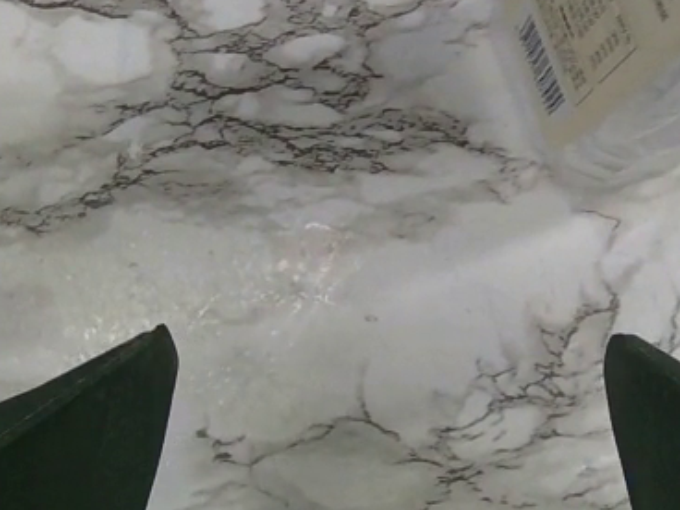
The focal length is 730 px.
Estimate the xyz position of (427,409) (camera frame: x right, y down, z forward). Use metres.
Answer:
(0.030, 0.052, 0.242)

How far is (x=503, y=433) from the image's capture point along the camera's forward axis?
241 mm

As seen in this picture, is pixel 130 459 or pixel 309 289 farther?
pixel 309 289

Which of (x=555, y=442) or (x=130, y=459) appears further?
(x=555, y=442)

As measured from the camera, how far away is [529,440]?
0.791ft

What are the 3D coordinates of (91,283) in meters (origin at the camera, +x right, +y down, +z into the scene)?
(-0.080, 0.009, 0.245)

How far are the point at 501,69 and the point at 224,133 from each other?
0.099m

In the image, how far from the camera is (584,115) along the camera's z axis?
0.195 metres

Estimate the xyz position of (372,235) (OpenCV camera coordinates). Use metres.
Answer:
(0.011, -0.007, 0.247)

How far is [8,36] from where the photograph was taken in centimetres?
25.2

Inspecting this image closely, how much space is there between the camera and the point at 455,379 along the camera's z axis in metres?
0.243

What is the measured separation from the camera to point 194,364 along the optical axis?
9.56 inches

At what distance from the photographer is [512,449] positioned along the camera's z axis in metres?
0.241

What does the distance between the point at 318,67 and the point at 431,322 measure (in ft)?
0.313

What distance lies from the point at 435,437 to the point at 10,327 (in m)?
0.142

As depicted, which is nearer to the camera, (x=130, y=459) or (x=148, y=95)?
(x=130, y=459)

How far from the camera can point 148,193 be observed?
0.248 m

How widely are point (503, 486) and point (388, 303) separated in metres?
0.073

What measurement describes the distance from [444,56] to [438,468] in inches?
5.59

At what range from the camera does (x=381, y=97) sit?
0.823 ft

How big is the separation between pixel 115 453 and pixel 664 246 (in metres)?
0.199
